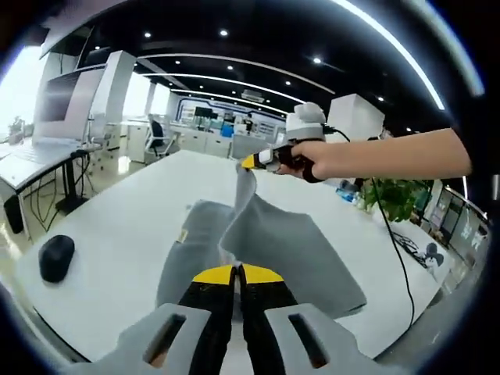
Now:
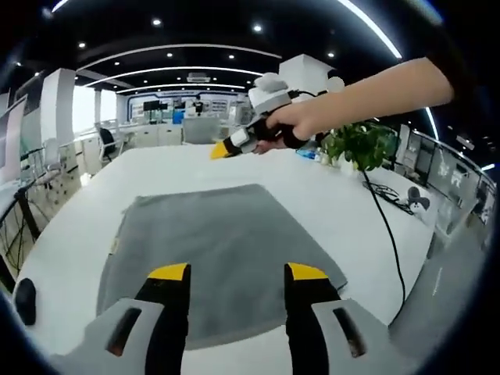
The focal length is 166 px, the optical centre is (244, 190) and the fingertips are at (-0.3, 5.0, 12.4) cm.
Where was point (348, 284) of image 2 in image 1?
[367, 305]
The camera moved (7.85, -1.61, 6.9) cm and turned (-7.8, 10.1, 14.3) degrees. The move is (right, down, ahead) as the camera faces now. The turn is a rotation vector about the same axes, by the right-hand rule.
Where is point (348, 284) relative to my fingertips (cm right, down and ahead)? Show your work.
Match in image 1: (367, 305)
Lens distortion: too large to triangulate
Estimated depth ≈ 19.5 cm
Right of the camera ≈ 16.9 cm
Down from the camera ≈ 15.2 cm
Offset = (right, down, depth) - fingertips = (16.9, 15.2, 19.5) - (-0.3, 5.0, 12.4) = (17.2, 10.2, 7.1) cm
Would closing now pinch that exact spot? no
